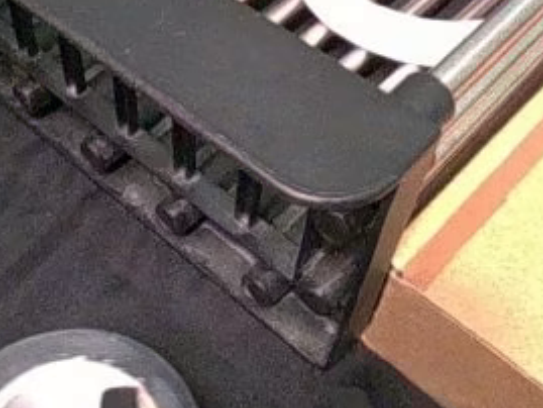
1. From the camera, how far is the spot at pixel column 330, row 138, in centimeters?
13.9 centimeters.
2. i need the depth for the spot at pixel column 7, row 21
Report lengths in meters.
0.245 meters.
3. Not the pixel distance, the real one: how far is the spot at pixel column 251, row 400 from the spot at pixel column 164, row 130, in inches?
3.2 inches.
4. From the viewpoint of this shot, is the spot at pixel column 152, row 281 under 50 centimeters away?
Yes.
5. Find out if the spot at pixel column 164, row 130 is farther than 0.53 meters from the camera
No.
